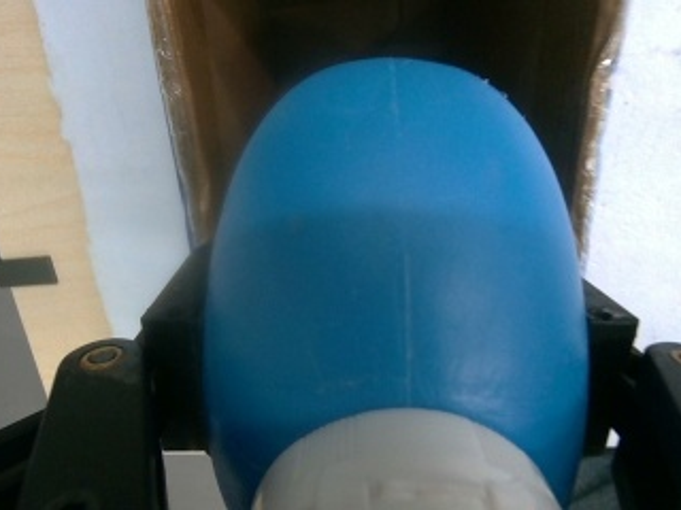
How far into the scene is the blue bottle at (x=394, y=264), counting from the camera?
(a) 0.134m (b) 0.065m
b

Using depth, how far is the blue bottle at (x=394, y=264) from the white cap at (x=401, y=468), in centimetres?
2.6cm

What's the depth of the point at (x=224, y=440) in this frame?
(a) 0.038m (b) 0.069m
b

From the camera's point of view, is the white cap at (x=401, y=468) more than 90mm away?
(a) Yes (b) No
b

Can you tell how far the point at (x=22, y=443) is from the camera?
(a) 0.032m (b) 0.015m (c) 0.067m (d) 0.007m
c

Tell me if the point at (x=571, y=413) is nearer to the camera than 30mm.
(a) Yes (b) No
b

